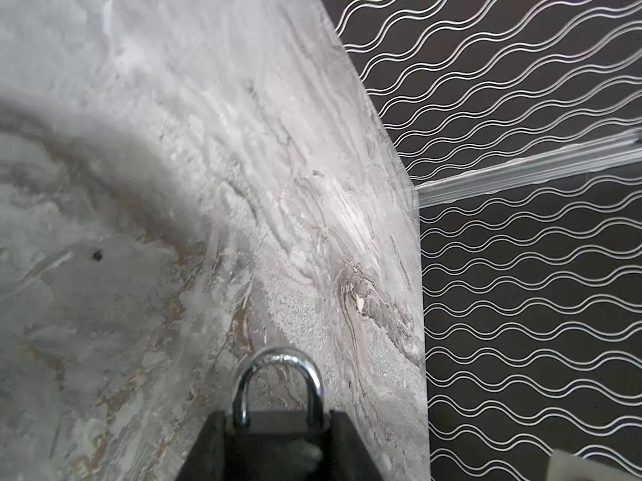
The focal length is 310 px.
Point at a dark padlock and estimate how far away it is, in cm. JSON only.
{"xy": [276, 441], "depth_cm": 8.1}
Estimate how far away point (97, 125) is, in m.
0.139
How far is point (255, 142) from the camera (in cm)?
23.2
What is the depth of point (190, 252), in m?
0.172
